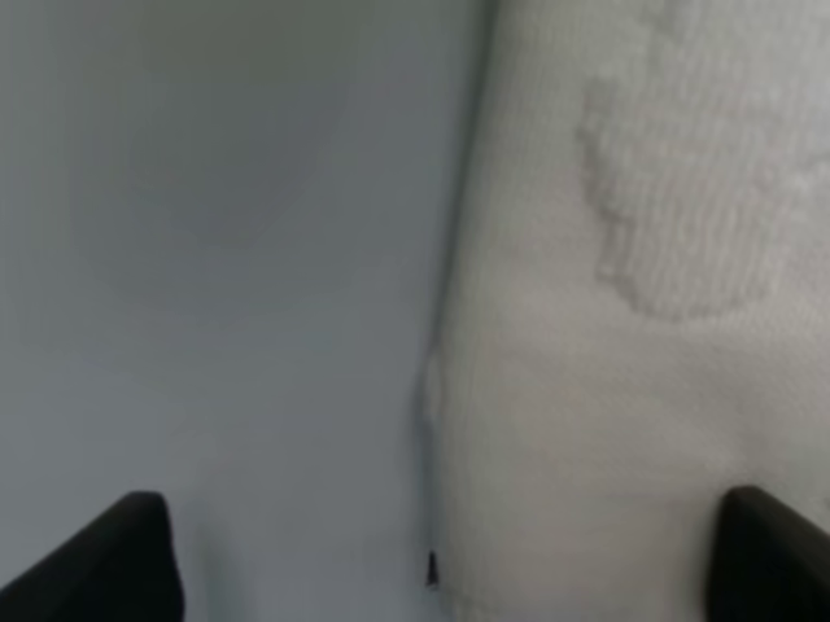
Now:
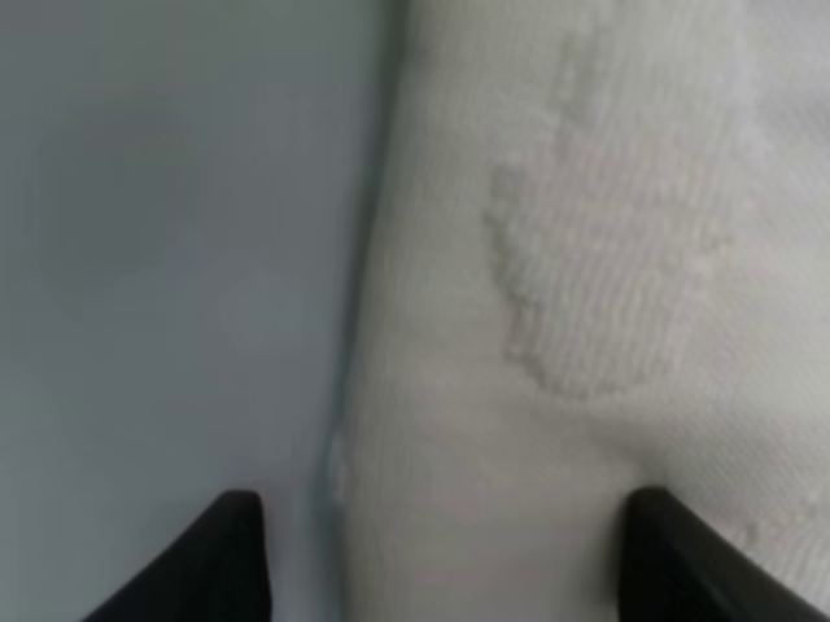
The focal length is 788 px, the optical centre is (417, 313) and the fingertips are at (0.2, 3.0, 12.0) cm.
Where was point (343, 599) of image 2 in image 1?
[431, 513]
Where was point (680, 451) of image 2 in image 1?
[778, 385]
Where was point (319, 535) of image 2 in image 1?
[412, 450]
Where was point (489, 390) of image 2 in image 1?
[580, 310]
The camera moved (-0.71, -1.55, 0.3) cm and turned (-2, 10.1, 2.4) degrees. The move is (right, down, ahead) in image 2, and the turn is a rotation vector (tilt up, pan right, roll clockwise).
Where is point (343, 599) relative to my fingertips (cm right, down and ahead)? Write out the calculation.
In image 1: (431, 513)
Lens distortion: small
With the camera's turn undone = (431, 513) rotated by (2, -10.1, -2.4) degrees = (299, 488)
Disparity in y = 488 - 599 = -111 px
Pixels from centre = 488 - 313 = 175 px
Depth = (focal length * move down - pixels from centre * move ahead) / disparity = (788 * (-1.55) - 175 * 0.3) / (-111) = (-1221.4 - 52.5) / (-111) = -1273.9 / (-111) = 11.5 cm
Right of the camera = (x - centre x) * depth / focal length = (343 - 417) * 11.5 / 788 = -1.1 cm
Down from the camera = (y - centre y) * depth / focal length = (599 - 313) * 11.5 / 788 = 4.2 cm
From the fingertips = (right, down, depth) - fingertips = (-1.1, 4.2, 11.5) - (0.2, 3.0, 12.0) = (-1.3, 1.2, -0.5) cm
If I closed now, would that point be between the fingertips? yes
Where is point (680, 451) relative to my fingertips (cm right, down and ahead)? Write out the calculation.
In image 1: (778, 385)
Lens distortion: small
With the camera's turn undone = (778, 385) rotated by (2, -10.1, -2.4) degrees = (622, 342)
Disparity in y = 342 - 451 = -109 px
Pixels from centre = 342 - 313 = 29 px
Depth = (focal length * move down - pixels from centre * move ahead) / disparity = (788 * (-1.55) - 29 * 0.3) / (-109) = (-1221.4 - 8.7) / (-109) = -1230.1 / (-109) = 11.3 cm
Right of the camera = (x - centre x) * depth / focal length = (680 - 417) * 11.3 / 788 = 3.8 cm
Down from the camera = (y - centre y) * depth / focal length = (451 - 313) * 11.3 / 788 = 2.0 cm
From the fingertips = (right, down, depth) - fingertips = (3.8, 2.0, 11.3) - (0.2, 3.0, 12.0) = (3.6, -1.0, -0.7) cm
If I closed now, would that point be between the fingertips? maybe
